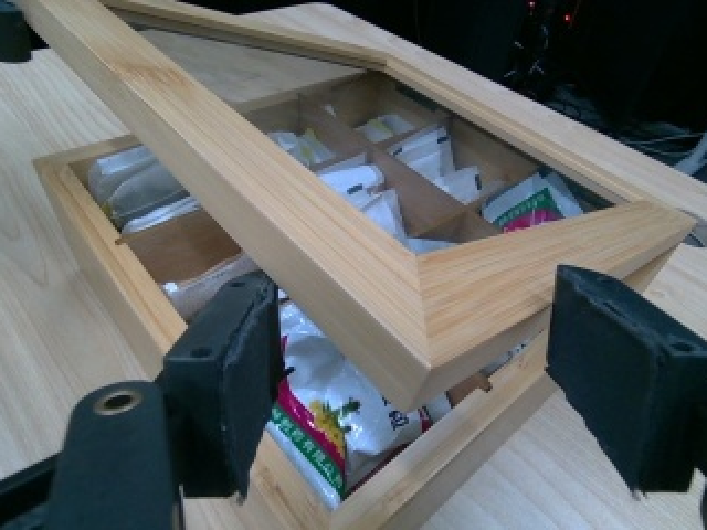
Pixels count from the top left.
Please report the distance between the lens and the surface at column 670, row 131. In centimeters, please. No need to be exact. around 187 cm
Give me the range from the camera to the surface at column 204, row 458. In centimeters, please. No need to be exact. around 7 cm
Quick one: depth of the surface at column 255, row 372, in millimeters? around 78 mm
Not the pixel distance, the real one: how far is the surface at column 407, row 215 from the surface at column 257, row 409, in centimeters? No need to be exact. around 20 cm
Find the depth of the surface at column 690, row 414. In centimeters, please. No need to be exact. around 7 cm
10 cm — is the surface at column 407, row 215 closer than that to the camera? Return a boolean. false
